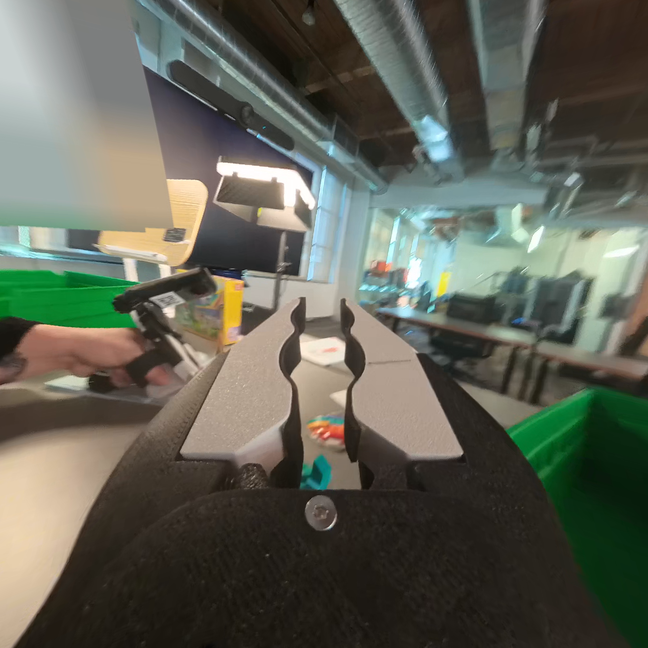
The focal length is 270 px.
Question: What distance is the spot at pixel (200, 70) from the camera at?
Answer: 2.65 m

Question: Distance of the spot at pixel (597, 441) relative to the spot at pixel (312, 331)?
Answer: 4.19 m

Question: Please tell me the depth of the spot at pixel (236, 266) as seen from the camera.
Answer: 2.07 m

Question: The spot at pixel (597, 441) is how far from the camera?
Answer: 0.30 m

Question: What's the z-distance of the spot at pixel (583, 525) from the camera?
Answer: 0.24 m

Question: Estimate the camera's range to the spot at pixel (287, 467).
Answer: 0.25 m

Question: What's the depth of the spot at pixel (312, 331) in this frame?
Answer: 4.46 m

